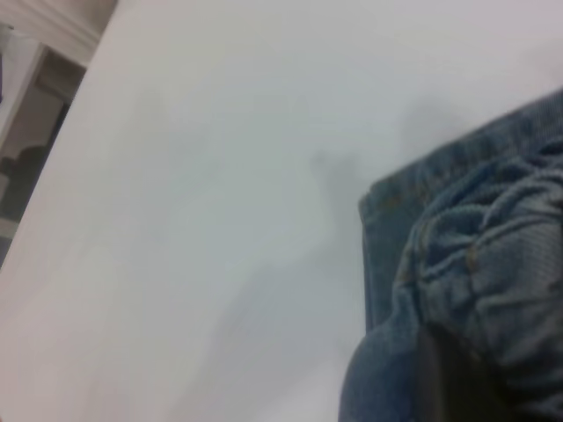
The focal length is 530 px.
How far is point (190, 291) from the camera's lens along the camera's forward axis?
0.421 metres

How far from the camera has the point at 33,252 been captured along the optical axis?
67.4 cm

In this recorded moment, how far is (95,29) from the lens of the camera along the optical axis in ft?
2.680

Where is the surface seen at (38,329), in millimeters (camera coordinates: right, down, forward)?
(-264, 126, 599)

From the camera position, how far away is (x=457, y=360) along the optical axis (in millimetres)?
100

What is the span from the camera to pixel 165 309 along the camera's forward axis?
438 mm

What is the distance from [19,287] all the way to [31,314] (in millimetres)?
67

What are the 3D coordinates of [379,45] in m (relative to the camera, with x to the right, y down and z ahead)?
(0.067, -0.111, 0.350)

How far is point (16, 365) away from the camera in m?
0.614

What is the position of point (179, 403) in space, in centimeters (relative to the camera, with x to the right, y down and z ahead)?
(-7.1, 13.7, 39.1)

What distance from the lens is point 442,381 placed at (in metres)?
0.094

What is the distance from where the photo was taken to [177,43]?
21.88 inches

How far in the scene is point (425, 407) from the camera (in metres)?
0.088
